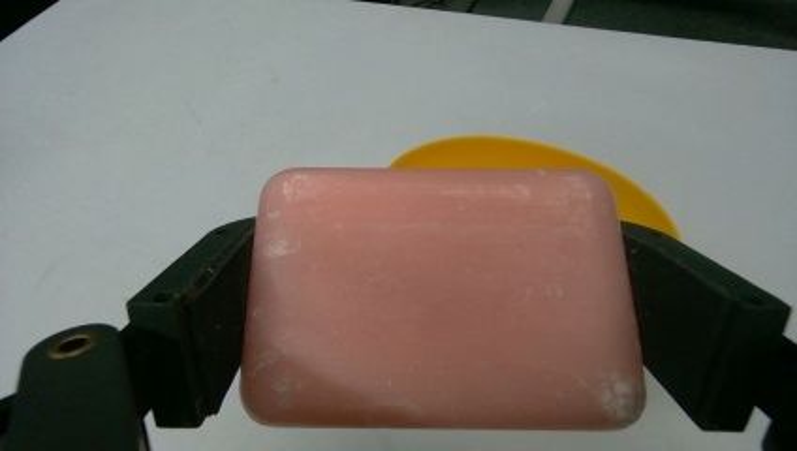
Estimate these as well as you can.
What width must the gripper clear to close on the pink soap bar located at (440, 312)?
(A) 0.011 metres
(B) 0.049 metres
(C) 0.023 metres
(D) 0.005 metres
(B) 0.049 metres
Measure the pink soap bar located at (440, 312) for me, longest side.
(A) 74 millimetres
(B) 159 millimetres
(A) 74 millimetres
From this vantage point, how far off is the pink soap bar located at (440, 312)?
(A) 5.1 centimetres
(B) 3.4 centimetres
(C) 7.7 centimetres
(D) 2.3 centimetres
(C) 7.7 centimetres
